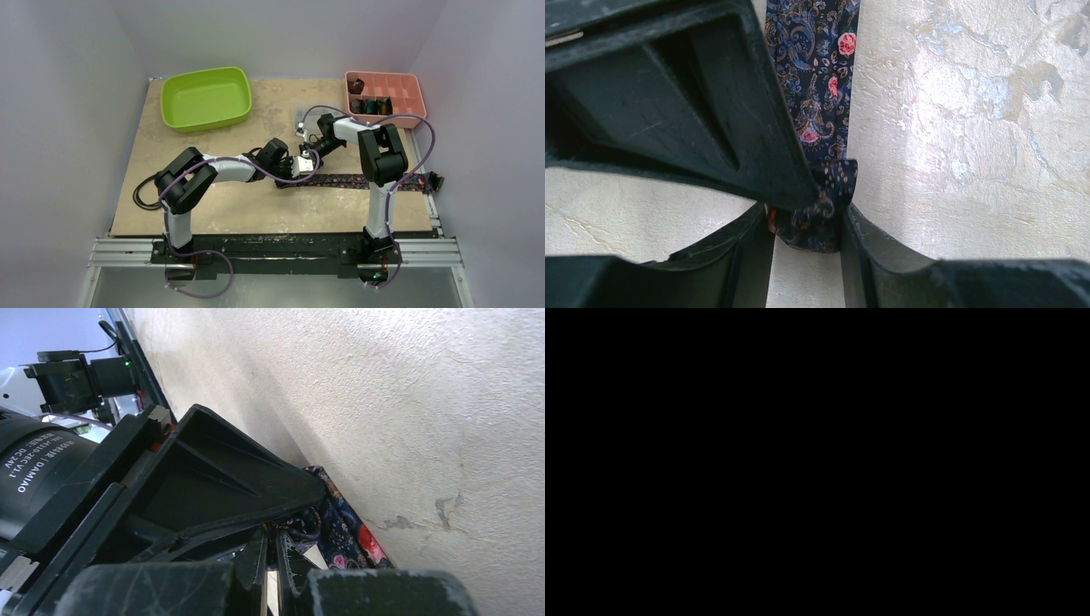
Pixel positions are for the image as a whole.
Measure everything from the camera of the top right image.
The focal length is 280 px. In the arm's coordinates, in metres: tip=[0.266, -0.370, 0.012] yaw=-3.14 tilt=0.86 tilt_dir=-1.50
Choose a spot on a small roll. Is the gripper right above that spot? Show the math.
Small roll: at (815, 221)
Where the gripper would land: (806, 201)
Error right in the image ≈ 0.006 m
Error up in the image ≈ -0.007 m
Image right, in the arm's axes = (cos(yaw), sin(yaw)) = (cos(-3.14), sin(-3.14)) = (-1.000, -0.002)
Image up, in the arm's axes = (-sin(yaw), cos(yaw)) = (0.002, -1.000)
Move = error right × image right + error up × image up = 0.006 × (-1.000, -0.002) + (-0.007) × (0.002, -1.000) = (-0.006, 0.007) m
Goal = tip + move = (0.266, -0.370) + (-0.006, 0.007) = (0.260, -0.363) m
Distance to move = √((-0.006)² + 0.007²) = 0.009 m
Lined up (within 0.02 m)? 0.009 < 0.02, so yes
